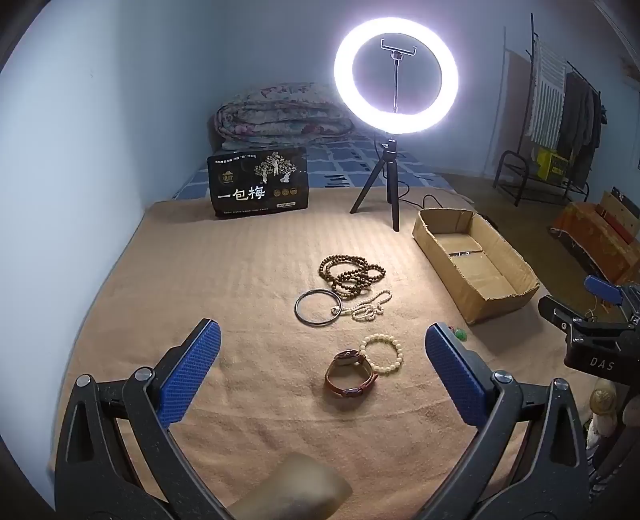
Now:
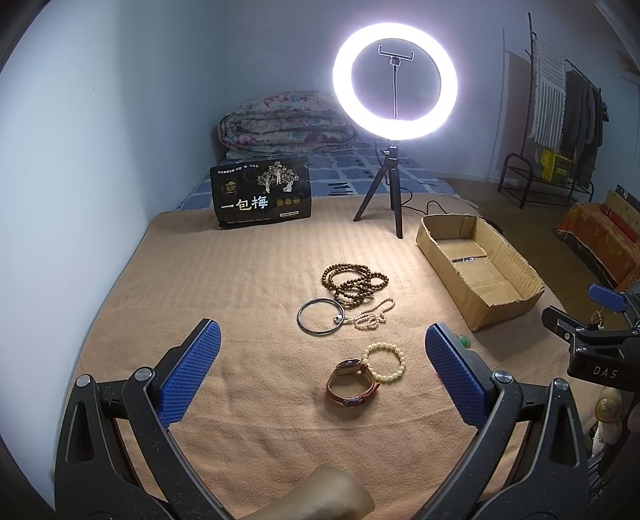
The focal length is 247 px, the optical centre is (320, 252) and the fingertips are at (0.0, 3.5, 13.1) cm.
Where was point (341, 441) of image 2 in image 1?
[340, 432]
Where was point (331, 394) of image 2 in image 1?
[330, 385]
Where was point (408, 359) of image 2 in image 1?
[405, 351]
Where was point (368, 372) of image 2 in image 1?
[366, 363]
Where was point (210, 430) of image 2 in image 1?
[208, 421]
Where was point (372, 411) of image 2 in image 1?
[371, 402]
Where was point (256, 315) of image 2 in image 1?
[253, 304]
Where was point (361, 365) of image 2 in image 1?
[359, 356]
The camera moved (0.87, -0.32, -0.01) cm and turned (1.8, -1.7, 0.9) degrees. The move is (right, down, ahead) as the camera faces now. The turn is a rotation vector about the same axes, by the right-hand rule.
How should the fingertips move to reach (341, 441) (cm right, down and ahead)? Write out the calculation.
In image 1: (340, 432)
Lens distortion: large, but it has little effect on this depth
With the camera's turn undone = (340, 432) rotated by (-1.8, 1.7, -0.9) degrees = (351, 444)
Disparity in x = 351 - 341 = 10 px
Pixels from centre = 351 - 320 = 31 px
Depth = (focal length × move right - pixels from centre × move ahead) / disparity = (247 × 0.87 - 31 × (-0.01)) / 10 = (214.89 - (-0.31)) / 10 = 215.2 / 10 = 21.5 cm
Right of the camera ≈ 2.3 cm
Down from the camera ≈ 21.2 cm
Offset = (right, down, depth) - fingertips = (2.3, 21.2, 21.5) - (0.0, 3.5, 13.1) = (2.3, 17.7, 8.4) cm
Is that point where the fingertips would close? no
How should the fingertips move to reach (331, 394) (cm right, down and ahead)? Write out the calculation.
In image 1: (330, 385)
Lens distortion: too large to triangulate
Estimated depth ≈ 25.4 cm
Right of the camera ≈ 1.3 cm
Down from the camera ≈ 16.7 cm
Offset = (right, down, depth) - fingertips = (1.3, 16.7, 25.4) - (0.0, 3.5, 13.1) = (1.3, 13.2, 12.3) cm
Is that point where the fingertips would close? no
